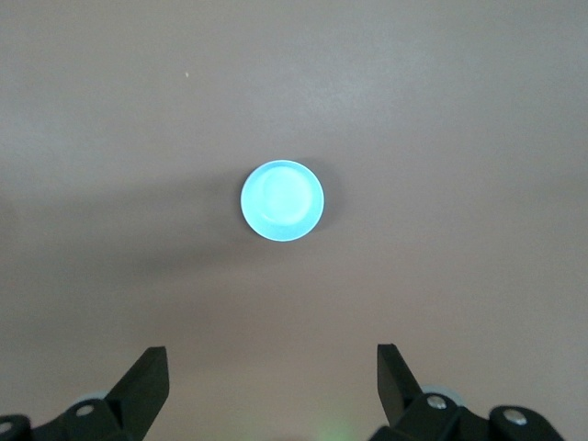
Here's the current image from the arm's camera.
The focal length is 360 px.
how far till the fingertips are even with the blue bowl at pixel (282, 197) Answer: 40.0 cm
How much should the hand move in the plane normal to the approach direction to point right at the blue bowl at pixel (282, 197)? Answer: left: 0.7 cm; up: 5.1 cm
